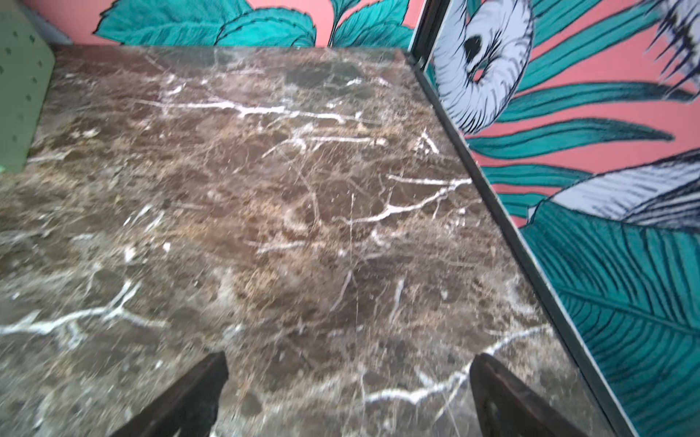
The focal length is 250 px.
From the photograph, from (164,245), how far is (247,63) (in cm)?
29.2

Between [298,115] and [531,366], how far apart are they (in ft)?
1.233

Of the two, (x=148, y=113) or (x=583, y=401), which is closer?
(x=583, y=401)

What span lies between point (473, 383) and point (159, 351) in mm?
227

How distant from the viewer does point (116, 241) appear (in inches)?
9.07

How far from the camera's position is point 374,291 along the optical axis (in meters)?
0.243

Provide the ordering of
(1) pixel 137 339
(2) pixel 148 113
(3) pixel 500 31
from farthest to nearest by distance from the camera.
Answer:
(3) pixel 500 31 → (2) pixel 148 113 → (1) pixel 137 339

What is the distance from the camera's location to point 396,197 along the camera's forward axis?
0.982 ft

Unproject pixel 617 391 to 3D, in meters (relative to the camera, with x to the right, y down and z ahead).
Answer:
(0.297, 0.169, 0.269)

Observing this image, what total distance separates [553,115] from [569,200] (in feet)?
0.319

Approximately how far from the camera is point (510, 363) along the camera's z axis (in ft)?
0.748

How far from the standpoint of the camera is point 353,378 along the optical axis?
0.207 metres

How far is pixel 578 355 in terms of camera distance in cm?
23.9

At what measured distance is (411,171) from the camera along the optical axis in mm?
322

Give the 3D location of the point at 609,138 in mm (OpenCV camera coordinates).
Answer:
(262, -82, 246)

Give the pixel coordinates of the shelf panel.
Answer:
(18, 95)

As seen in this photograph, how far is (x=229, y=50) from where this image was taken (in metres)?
0.387

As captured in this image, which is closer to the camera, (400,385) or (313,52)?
(400,385)
